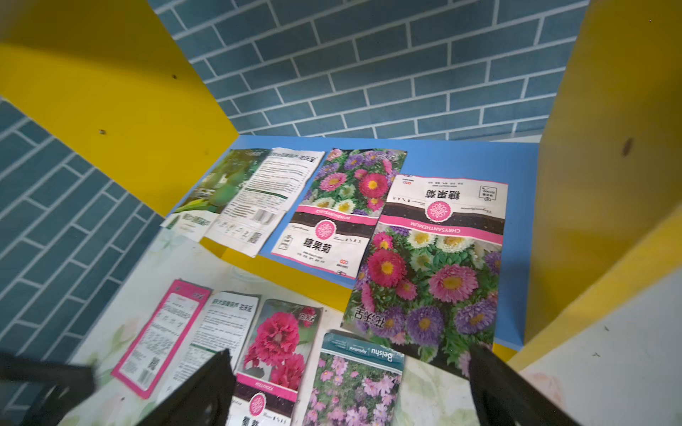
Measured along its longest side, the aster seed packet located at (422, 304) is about 7.0 inches.
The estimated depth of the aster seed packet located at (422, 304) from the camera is 7.8 inches.
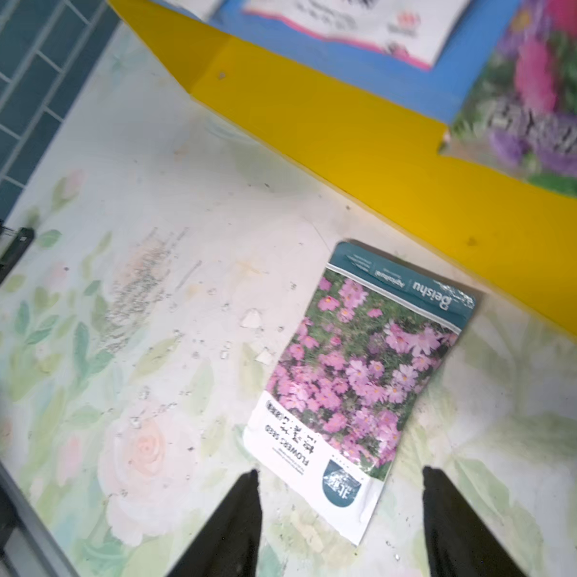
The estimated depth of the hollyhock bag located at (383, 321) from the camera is 9.5 inches.
